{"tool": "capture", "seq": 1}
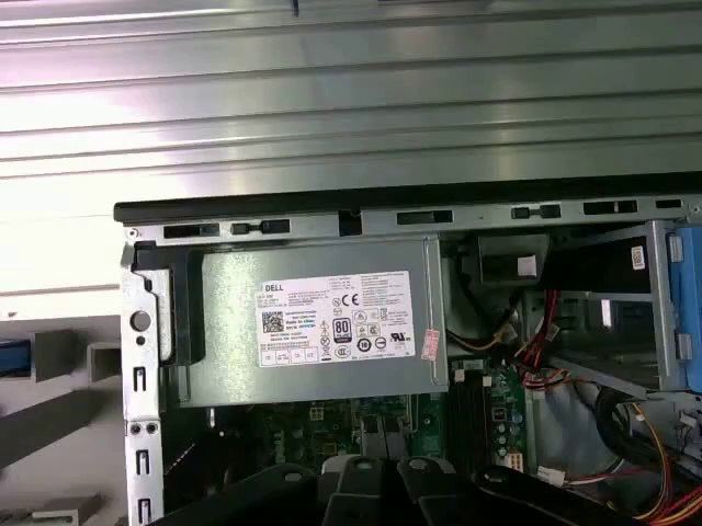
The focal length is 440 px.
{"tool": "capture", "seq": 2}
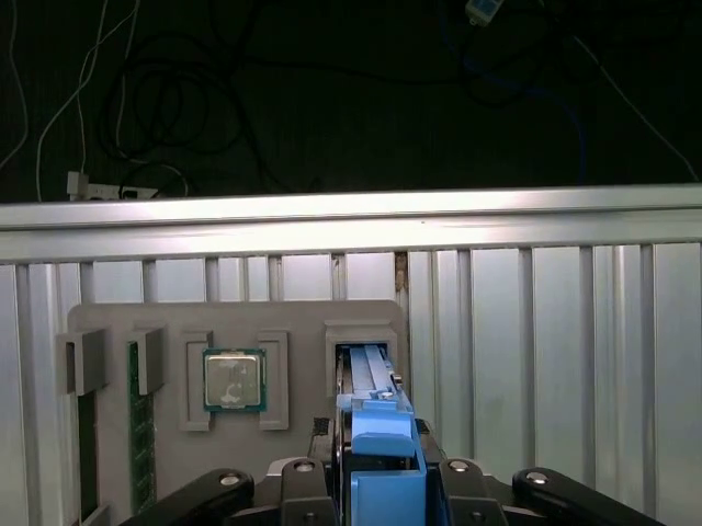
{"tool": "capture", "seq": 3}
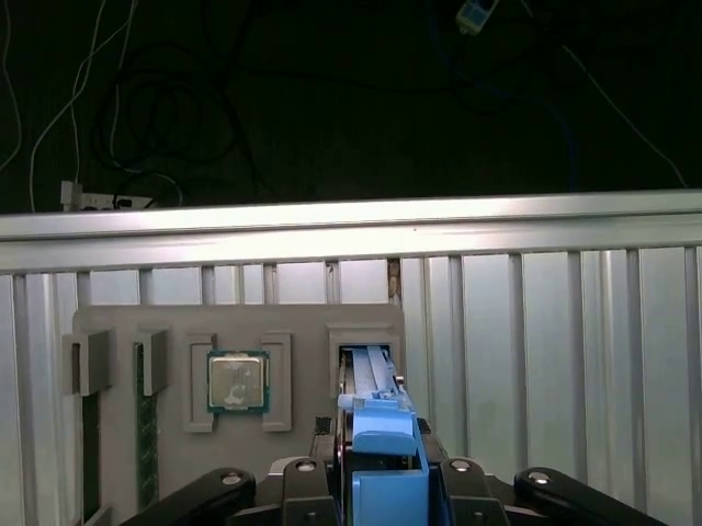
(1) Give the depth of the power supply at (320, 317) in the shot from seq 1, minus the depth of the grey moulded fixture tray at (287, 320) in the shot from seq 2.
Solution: -4.7 cm
